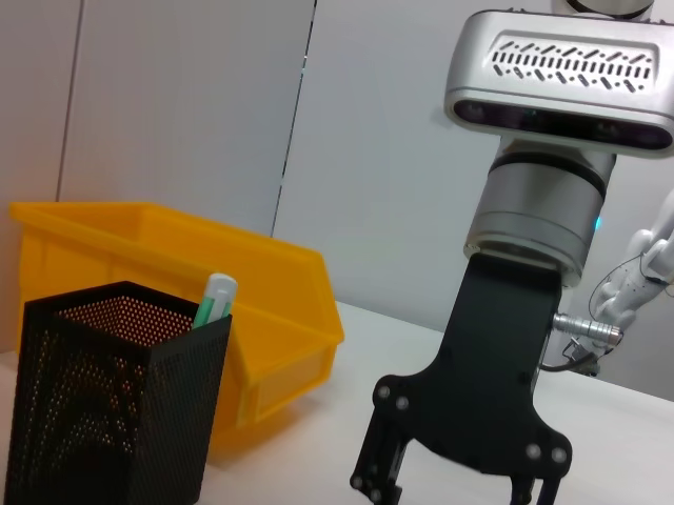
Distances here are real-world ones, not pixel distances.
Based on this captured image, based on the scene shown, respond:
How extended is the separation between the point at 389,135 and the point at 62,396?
60.2 cm

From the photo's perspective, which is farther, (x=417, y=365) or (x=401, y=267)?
(x=401, y=267)

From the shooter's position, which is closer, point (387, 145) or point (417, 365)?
point (417, 365)

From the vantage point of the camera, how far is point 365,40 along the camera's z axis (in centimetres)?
81.3

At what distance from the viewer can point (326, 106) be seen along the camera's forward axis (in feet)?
2.754

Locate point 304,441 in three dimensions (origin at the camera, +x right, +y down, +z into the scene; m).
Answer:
(-0.018, 0.132, 0.455)

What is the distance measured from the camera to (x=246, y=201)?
2.626 feet

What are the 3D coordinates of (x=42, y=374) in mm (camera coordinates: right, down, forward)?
(-133, 55, 300)

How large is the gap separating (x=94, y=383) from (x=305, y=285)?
0.778ft

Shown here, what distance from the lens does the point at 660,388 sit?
86.62 inches

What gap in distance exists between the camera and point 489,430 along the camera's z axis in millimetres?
254

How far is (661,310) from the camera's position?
216.6cm

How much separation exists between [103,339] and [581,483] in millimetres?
369

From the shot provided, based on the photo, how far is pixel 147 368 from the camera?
0.922ft

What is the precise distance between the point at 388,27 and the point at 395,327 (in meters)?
0.374

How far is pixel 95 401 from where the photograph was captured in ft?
0.956

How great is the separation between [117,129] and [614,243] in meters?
2.161

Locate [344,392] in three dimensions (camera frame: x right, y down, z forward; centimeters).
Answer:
(1.3, 12.0, 55.6)

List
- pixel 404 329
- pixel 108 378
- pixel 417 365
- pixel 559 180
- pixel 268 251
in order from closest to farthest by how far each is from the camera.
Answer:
pixel 559 180, pixel 108 378, pixel 268 251, pixel 417 365, pixel 404 329

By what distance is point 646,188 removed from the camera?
2292mm

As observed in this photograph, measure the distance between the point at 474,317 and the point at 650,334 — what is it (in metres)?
2.181

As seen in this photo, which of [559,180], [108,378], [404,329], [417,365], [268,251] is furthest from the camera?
[404,329]
